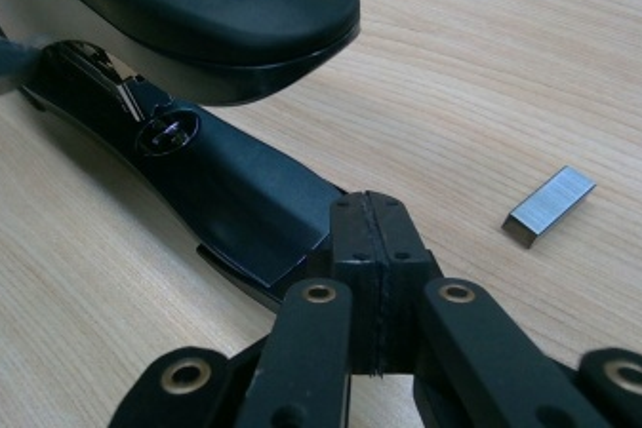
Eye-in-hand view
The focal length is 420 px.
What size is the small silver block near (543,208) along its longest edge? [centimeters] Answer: 3.5
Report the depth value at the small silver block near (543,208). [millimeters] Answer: 147
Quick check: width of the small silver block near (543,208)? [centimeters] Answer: 1.2
